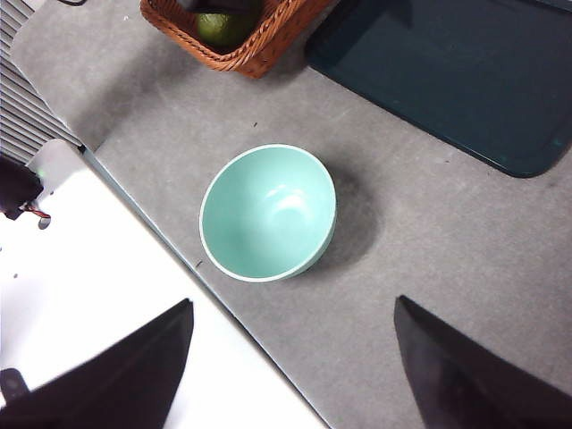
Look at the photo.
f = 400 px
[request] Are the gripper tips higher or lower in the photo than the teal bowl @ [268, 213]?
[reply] lower
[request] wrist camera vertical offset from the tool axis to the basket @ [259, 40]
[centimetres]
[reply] 8.6 cm up
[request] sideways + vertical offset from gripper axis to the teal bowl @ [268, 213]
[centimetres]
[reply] 2.4 cm left; 6.8 cm down
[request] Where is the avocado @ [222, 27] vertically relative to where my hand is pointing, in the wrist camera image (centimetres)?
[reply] 10.2 cm up
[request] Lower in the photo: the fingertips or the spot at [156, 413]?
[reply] the spot at [156, 413]
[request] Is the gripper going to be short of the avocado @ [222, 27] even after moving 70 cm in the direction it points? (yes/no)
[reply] no
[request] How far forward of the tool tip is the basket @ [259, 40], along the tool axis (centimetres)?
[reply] ~31.6 cm
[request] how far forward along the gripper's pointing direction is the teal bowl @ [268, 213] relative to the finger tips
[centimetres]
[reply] ~25.8 cm
